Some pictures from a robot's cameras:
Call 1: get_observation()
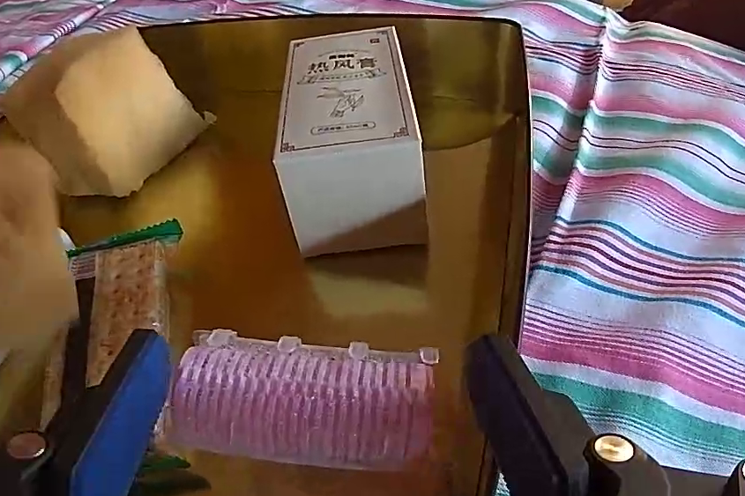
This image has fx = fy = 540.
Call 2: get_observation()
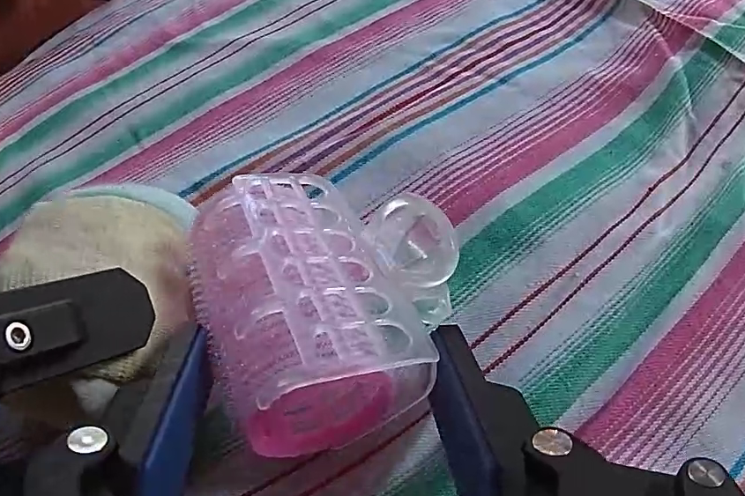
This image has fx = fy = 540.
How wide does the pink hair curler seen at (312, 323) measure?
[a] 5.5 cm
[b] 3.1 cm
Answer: [a]
